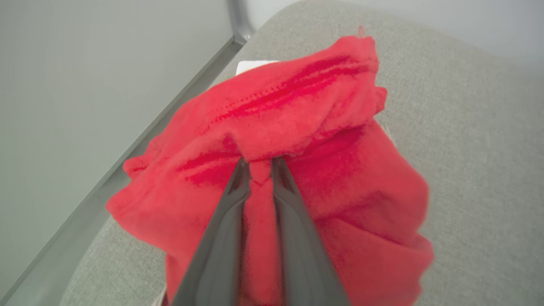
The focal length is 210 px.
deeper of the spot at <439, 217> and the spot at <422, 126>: The spot at <422, 126>.
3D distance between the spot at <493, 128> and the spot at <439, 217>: 12 cm.
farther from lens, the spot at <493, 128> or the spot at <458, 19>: The spot at <458, 19>.
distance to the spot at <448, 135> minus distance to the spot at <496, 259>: 5 cm.
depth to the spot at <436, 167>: 19 cm.
